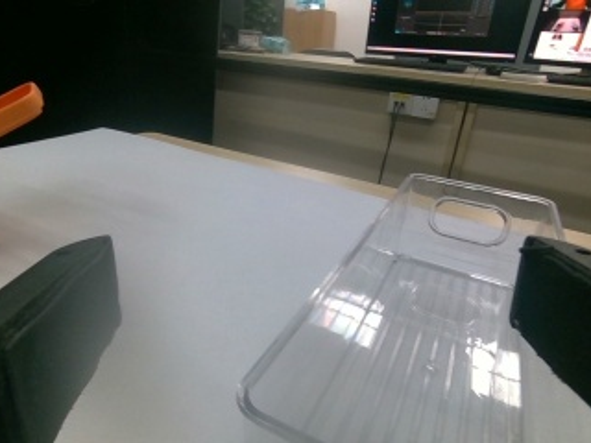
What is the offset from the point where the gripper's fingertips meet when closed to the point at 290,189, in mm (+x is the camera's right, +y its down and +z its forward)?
(-10, -44, 353)

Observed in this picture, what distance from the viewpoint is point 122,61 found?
1.409m

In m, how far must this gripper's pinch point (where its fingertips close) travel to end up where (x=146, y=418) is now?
0.136

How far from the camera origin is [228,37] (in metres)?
1.948

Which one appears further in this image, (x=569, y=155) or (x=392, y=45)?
(x=392, y=45)

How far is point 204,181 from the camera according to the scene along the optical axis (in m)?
0.467

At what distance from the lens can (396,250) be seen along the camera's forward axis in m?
0.339

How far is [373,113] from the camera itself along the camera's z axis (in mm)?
1495

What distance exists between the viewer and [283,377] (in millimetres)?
141

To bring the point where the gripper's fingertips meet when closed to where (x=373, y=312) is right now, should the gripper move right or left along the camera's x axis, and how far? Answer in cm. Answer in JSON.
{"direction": "right", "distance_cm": 4.8}

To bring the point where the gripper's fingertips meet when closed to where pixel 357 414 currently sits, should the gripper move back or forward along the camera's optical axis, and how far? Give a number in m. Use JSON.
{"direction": "forward", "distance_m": 0.084}

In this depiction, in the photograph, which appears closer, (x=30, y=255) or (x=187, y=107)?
(x=30, y=255)

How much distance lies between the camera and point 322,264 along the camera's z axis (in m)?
0.322

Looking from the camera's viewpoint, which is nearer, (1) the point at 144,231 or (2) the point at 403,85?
(1) the point at 144,231

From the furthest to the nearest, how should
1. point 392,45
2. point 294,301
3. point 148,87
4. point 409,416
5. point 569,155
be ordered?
point 392,45
point 148,87
point 569,155
point 294,301
point 409,416

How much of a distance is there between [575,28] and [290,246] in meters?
1.592

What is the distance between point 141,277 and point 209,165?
25.9 cm

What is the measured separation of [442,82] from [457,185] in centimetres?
119.4

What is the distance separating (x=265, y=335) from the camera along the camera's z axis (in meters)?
0.244

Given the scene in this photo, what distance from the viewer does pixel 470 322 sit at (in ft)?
0.881

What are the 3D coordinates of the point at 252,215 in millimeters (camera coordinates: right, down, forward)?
(-43, -6, 395)

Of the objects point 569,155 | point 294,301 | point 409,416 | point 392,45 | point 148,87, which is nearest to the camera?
point 409,416

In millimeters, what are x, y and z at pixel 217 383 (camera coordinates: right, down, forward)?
(-41, 84, 208)

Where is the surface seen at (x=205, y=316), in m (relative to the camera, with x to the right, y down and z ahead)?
(-0.057, 0.061, 0.254)

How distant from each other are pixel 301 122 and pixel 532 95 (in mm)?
796

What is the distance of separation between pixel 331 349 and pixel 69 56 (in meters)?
1.330

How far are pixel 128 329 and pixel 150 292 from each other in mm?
38
